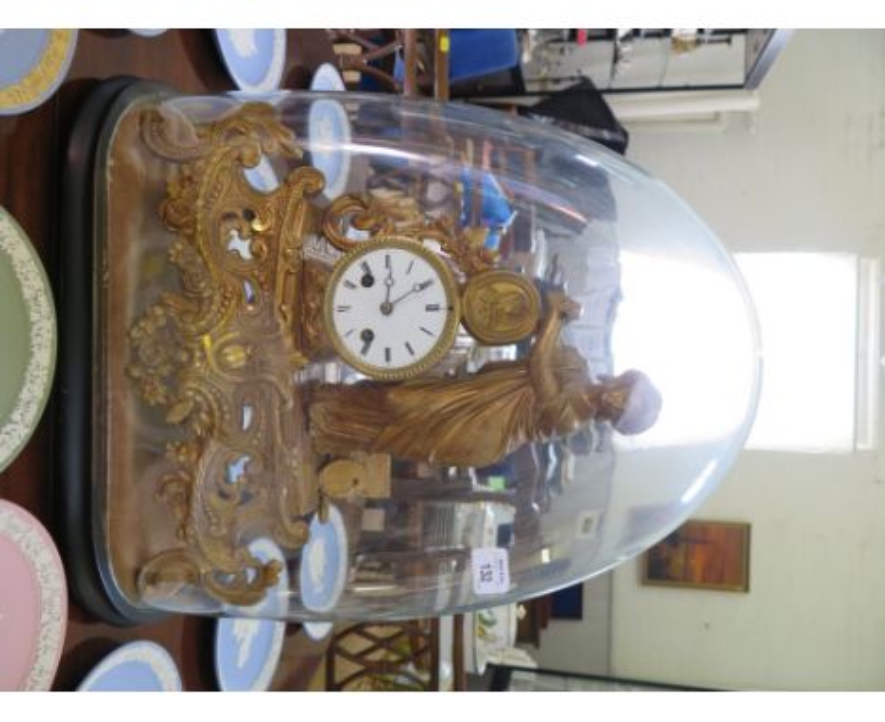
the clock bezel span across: 0.09 metres.
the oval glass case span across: 0.33 metres.
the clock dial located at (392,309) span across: 0.09 metres.
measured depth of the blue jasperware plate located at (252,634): 1.10 metres.
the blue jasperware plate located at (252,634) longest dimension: 0.13 metres.
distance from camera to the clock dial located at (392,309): 0.78 metres.
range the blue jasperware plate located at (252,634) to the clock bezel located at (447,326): 0.45 metres.
